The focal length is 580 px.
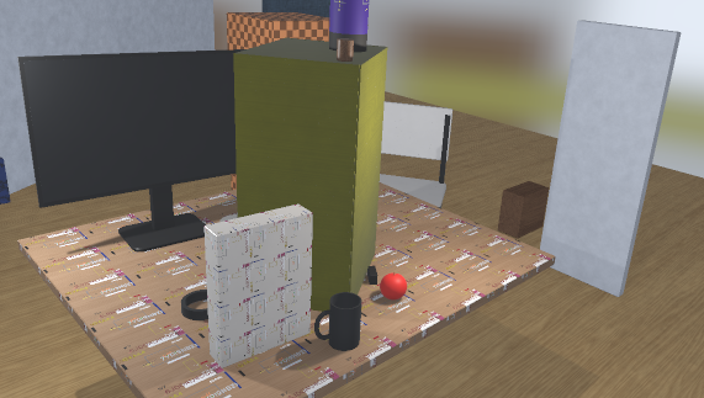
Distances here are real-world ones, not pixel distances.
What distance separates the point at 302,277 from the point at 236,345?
7.19 inches

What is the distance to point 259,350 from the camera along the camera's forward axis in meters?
1.229

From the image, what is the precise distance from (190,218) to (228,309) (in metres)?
0.723

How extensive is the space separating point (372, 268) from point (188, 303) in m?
0.453

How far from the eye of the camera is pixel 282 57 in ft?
3.893

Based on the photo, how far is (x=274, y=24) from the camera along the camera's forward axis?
228.8cm

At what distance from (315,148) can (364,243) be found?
32.7cm

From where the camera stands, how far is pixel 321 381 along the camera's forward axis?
1.155m

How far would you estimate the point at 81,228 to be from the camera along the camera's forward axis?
5.723 ft

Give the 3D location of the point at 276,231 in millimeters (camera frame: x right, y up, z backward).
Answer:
(-145, -62, -1154)

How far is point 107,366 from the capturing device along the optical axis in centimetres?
231.0

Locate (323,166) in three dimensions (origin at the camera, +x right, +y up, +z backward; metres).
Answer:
(-0.060, 0.069, -1.247)

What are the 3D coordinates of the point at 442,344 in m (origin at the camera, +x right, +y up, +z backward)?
(0.382, -0.615, -2.475)

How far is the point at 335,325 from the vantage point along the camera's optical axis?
1.227 metres

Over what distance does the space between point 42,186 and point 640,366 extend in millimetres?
2254

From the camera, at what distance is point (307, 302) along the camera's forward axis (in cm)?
126.5

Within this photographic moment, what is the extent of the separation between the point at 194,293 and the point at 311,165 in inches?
16.72

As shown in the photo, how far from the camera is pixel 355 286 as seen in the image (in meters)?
1.408
